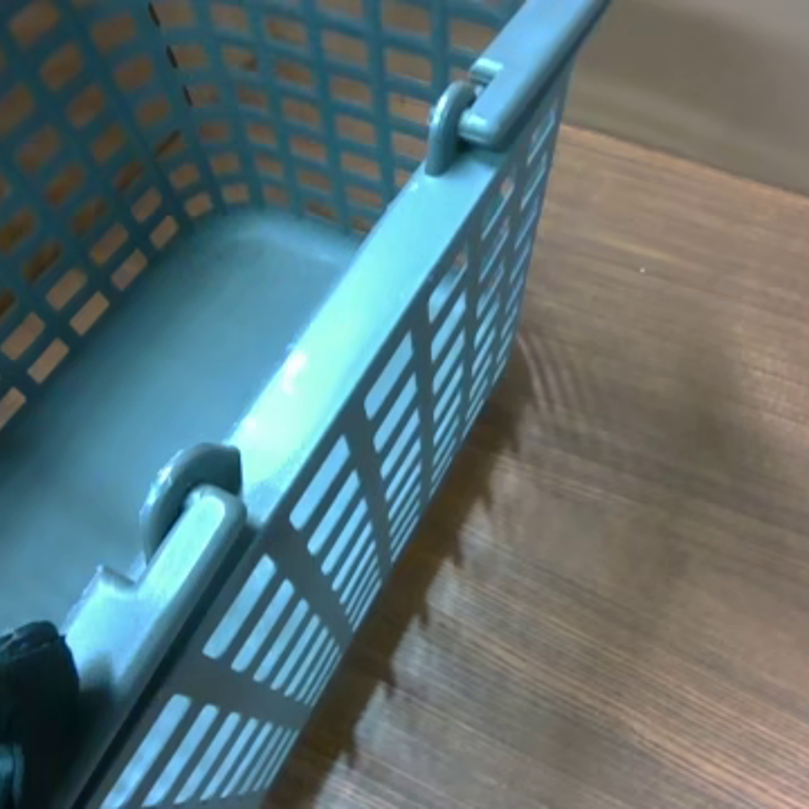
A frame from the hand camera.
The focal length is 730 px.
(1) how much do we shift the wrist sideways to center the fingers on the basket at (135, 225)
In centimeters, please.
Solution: Just about 19.6 centimeters to the left.
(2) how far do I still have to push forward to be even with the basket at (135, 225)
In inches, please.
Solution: 14.8 inches forward.
